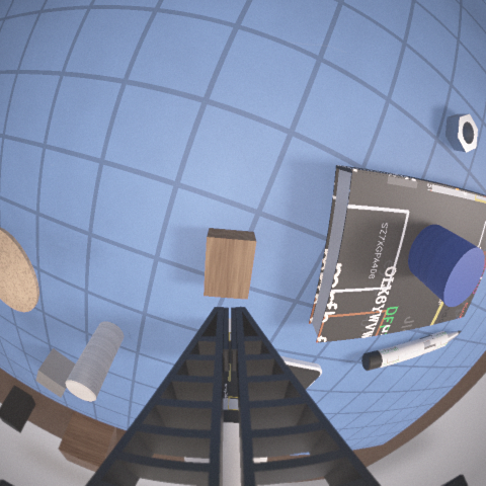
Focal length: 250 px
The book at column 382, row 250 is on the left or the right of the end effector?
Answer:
right
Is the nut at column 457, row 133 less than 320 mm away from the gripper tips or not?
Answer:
yes
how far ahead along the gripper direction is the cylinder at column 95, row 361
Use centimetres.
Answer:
2.0
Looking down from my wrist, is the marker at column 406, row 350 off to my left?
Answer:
no
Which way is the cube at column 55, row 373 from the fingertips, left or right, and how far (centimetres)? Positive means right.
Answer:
-17.8
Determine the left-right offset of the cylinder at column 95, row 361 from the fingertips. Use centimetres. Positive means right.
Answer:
-9.4
